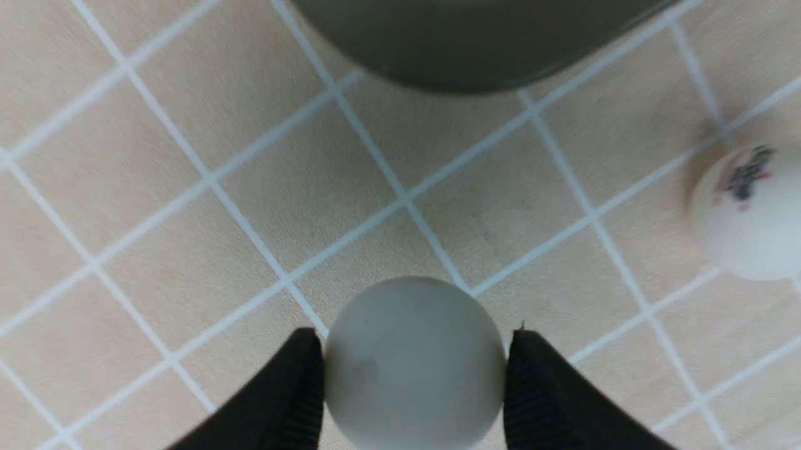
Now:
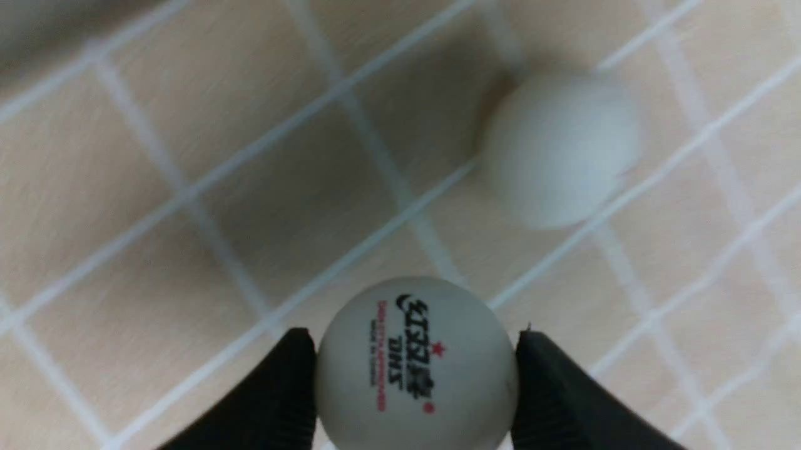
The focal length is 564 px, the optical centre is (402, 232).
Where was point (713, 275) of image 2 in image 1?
out of view
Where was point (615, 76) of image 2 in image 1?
out of view
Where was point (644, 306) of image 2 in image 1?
out of view
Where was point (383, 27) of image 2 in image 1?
out of view
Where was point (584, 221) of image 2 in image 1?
out of view
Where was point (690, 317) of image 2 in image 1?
out of view
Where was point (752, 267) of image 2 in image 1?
out of view
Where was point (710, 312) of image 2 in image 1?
out of view
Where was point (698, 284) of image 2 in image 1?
out of view
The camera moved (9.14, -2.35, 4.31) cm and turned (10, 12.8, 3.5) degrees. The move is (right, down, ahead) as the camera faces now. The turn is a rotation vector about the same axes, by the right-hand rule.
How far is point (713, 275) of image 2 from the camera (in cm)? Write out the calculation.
In image 1: out of view, so can't triangulate
Estimated depth: about 19.3 cm
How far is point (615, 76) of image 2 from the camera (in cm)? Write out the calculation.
In image 1: out of view, so can't triangulate
Estimated depth: about 17.8 cm
